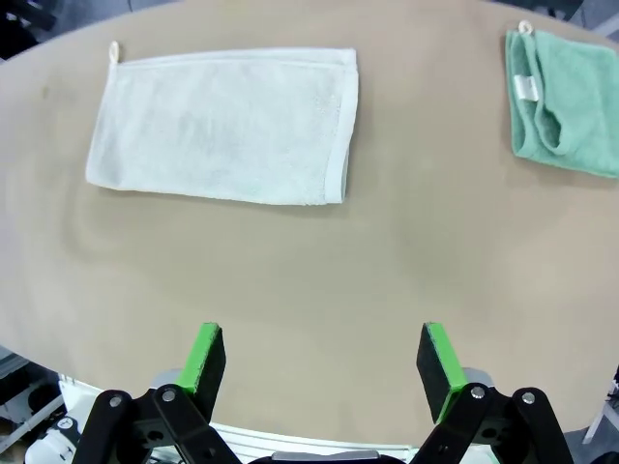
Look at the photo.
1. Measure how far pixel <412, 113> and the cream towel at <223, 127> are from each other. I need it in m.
0.217
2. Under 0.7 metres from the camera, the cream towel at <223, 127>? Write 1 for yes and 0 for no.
1
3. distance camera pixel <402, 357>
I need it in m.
0.402
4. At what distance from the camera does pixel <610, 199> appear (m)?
0.334
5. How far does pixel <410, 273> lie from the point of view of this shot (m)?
0.386
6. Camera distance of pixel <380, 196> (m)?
0.379
